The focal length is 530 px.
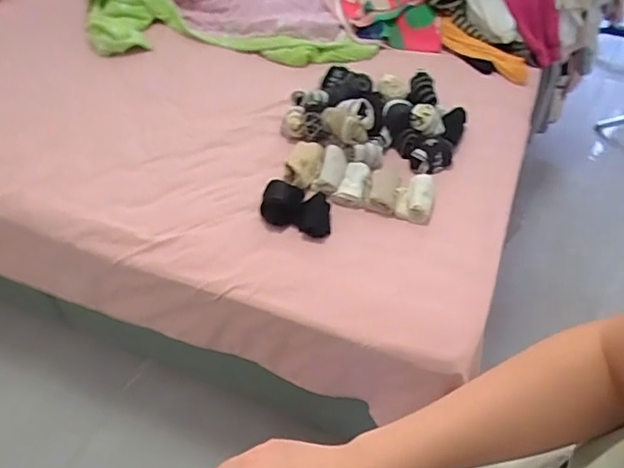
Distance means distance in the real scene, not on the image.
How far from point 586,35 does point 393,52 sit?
0.613 metres

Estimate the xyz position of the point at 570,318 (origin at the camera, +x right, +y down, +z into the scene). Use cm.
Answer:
(98.0, 32.0, 200.1)

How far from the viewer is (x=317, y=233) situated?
102.0 centimetres

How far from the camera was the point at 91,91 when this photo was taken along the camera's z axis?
4.260 ft

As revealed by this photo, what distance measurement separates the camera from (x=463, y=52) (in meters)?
1.450

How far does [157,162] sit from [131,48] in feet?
1.461

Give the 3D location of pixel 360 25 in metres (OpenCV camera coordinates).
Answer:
(0.137, -0.587, 1.489)

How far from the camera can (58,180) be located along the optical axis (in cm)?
113.2

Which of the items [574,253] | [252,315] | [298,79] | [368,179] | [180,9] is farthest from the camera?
[574,253]

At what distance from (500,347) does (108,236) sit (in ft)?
5.297

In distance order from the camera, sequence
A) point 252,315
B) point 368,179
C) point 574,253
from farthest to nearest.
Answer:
point 574,253
point 368,179
point 252,315

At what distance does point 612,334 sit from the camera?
36.1 centimetres

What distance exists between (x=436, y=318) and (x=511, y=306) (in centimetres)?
119.3

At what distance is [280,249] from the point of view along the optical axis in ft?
3.286

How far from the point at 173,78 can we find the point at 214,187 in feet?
1.270

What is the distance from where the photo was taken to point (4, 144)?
45.14 inches

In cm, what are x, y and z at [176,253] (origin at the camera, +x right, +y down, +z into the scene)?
(-25.8, 3.6, 100.4)

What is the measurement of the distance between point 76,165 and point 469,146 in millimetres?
874

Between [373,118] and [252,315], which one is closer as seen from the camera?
[252,315]

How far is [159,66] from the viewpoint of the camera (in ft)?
4.512

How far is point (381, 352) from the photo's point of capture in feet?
2.958

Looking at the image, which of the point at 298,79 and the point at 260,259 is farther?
the point at 298,79

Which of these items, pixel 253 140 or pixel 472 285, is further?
pixel 253 140
